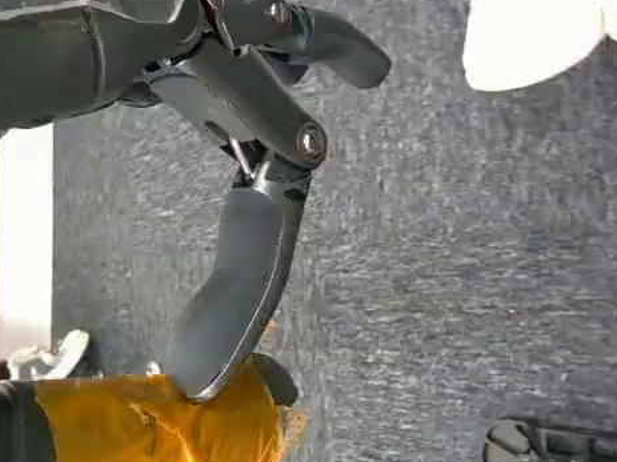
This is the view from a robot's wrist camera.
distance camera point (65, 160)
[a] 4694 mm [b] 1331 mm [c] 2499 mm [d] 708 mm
b

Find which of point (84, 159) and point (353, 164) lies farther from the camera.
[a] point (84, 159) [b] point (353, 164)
a

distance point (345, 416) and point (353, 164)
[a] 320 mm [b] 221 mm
a

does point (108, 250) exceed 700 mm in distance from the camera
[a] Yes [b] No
a

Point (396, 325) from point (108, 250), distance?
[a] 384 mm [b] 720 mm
b

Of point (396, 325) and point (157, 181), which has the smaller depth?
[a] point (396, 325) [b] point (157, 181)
a

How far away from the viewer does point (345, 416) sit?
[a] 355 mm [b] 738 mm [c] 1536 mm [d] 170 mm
b

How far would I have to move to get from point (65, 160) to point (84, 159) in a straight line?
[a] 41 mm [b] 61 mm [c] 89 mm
c

